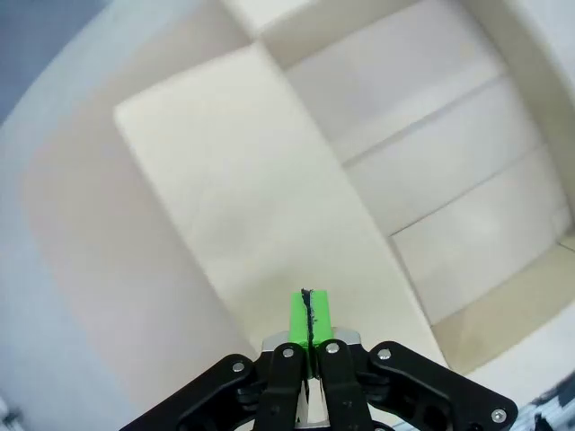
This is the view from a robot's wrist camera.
point x=224, y=239 range from camera (cm) = 21.2
range to point x=128, y=161 (cm) = 38.4
sensor-to-point x=405, y=163 distance (cm) = 33.3
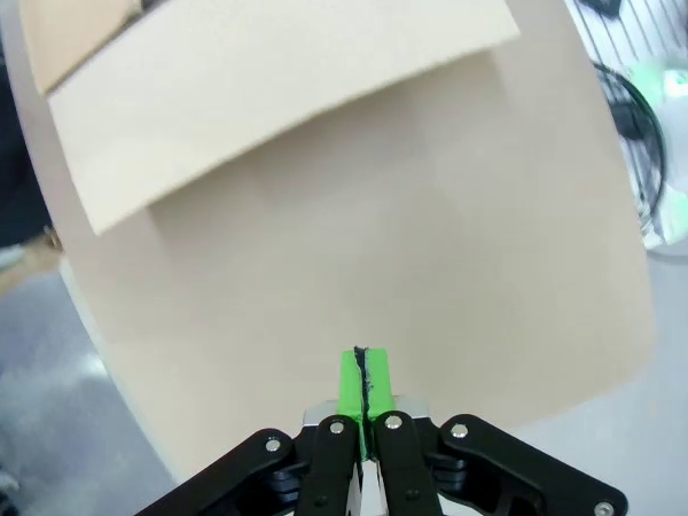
point x=124, y=407 range from camera (cm) = 161.2
range to point x=294, y=369 (cm) = 41.2
sensor-to-point x=364, y=101 distance (cm) = 33.8
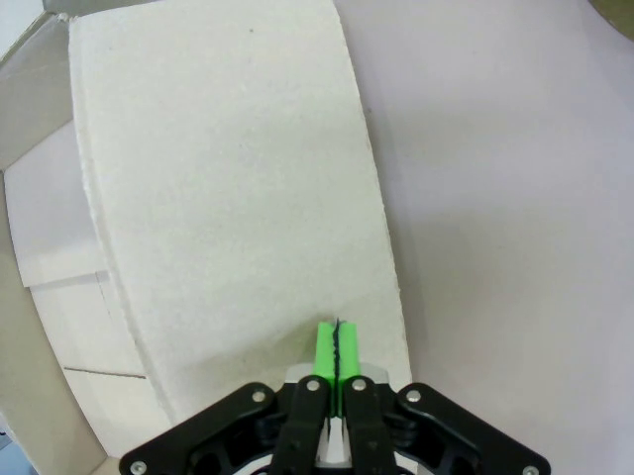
point x=278, y=276 range from camera (cm) = 14.5
range to point x=486, y=104 (cm) = 16.4
sensor-to-point x=282, y=324 distance (cm) = 14.7
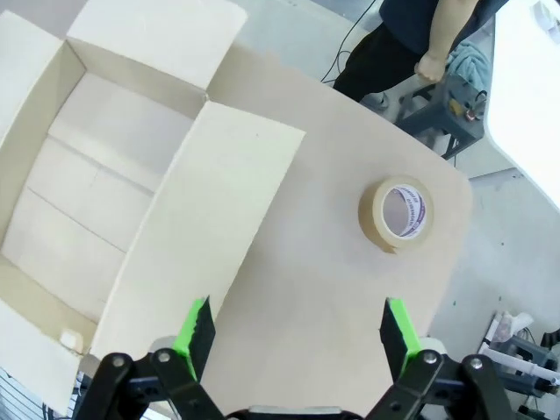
point x=328, y=51 range from camera (cm) = 149.0
range to point x=236, y=90 (cm) = 46.4
sensor-to-point x=465, y=104 distance (cm) = 113.5
